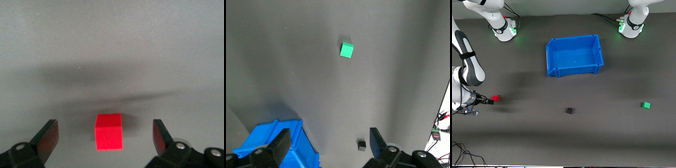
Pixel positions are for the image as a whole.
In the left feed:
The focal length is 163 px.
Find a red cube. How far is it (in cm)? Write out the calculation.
Pixel: (109, 132)
Edge pixels: (107, 113), (109, 150)
Span in the image = √((109 - 107)² + (150 - 113)²) = 37 px
Real span ≈ 4.9 cm
Distance from the camera = focal length × real span / span in the image = 163 × 4.9 / 37 = 21.6 cm
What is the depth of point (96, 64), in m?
0.224
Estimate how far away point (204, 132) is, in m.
0.248
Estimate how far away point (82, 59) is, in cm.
22.3
